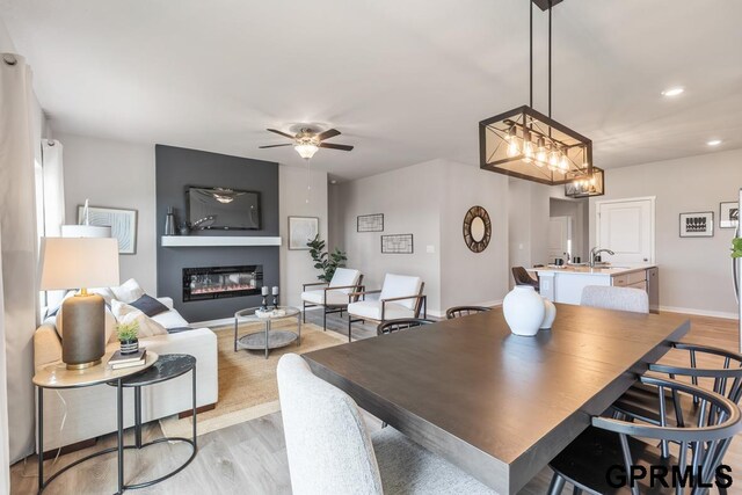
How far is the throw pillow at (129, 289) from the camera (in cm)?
383.4
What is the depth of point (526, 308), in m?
1.775
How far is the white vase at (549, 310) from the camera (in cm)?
189.1
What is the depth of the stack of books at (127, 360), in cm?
181.8
